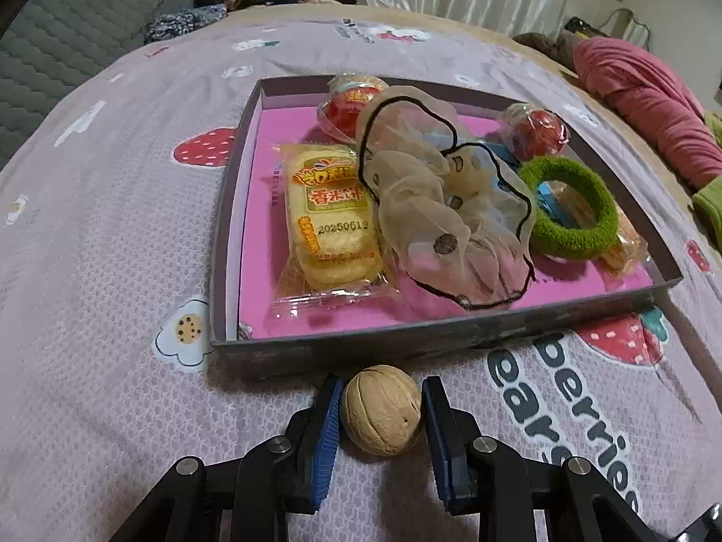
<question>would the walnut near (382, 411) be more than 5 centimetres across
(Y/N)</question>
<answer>N</answer>
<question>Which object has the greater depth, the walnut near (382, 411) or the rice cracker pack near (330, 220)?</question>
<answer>Depth comparison of the walnut near (382, 411) and the rice cracker pack near (330, 220): the farther is the rice cracker pack.</answer>
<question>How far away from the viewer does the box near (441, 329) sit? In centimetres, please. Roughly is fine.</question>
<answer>In camera coordinates, the box near (441, 329) has a depth of 11 centimetres.</answer>
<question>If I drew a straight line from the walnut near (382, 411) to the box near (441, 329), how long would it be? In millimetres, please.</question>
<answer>A string stretched from the walnut near (382, 411) to the box near (441, 329) would measure 37 millimetres.</answer>
